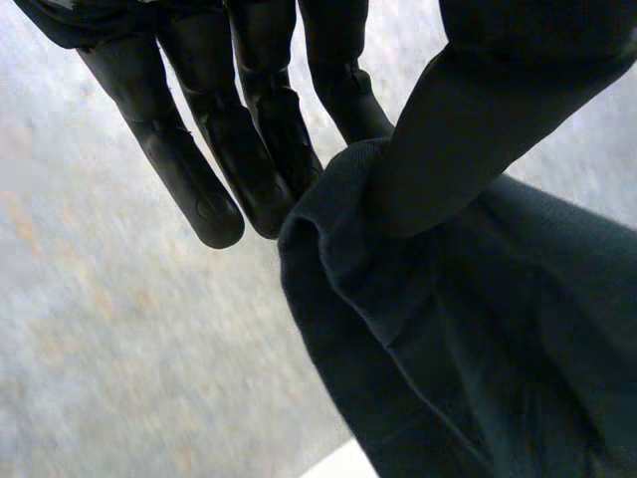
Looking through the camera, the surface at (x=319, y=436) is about 706 mm away.
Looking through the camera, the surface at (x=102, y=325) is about 616 mm away.
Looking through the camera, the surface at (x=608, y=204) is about 1001 mm away.
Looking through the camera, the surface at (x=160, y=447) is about 623 mm away.
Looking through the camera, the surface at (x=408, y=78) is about 855 mm away.
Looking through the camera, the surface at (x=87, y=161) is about 632 mm away.
